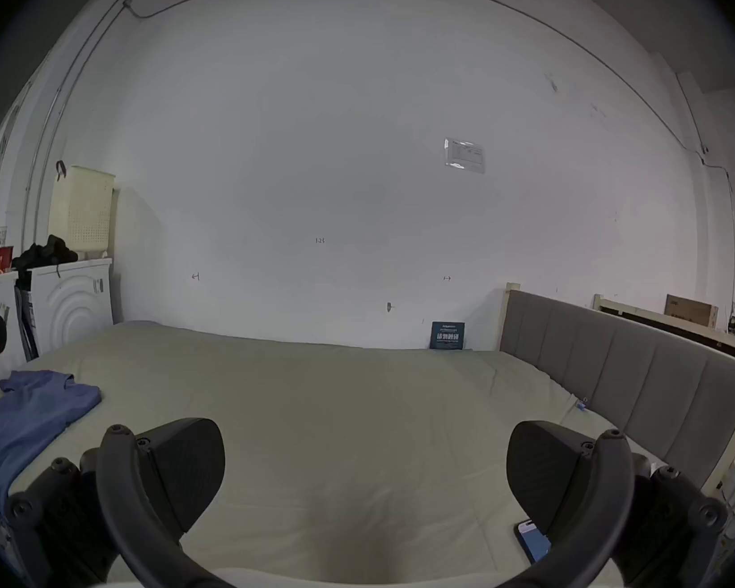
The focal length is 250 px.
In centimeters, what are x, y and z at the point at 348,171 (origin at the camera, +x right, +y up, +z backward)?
(-8.9, 56.3, -107.7)

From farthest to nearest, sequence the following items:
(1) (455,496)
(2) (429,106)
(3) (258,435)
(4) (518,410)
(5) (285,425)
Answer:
1. (2) (429,106)
2. (4) (518,410)
3. (5) (285,425)
4. (3) (258,435)
5. (1) (455,496)

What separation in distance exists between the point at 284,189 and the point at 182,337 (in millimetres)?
830

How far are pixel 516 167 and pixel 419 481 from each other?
1.457 meters

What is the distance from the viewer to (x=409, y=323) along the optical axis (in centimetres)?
119.0

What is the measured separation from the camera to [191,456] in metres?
0.056

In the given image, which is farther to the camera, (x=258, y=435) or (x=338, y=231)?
(x=338, y=231)

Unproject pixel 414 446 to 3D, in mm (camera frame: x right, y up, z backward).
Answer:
(102, -333, -487)

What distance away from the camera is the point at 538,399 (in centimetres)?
61.3

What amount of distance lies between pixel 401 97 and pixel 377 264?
876 mm

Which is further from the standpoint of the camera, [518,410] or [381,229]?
[381,229]

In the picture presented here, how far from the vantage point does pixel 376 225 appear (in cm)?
112.0

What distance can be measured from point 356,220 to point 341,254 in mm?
169

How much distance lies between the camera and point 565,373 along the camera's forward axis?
661 millimetres

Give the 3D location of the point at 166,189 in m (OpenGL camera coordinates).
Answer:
(-1.080, 0.565, -1.016)

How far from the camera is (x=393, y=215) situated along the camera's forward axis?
1.119 metres

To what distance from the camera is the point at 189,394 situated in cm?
55.2

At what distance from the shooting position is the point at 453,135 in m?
1.078

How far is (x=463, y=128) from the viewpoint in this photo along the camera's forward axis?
1.074m

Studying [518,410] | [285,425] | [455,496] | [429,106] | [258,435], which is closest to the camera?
[455,496]

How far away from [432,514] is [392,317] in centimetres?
91.2

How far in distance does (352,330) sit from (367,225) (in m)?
0.489

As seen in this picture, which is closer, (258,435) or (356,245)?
(258,435)
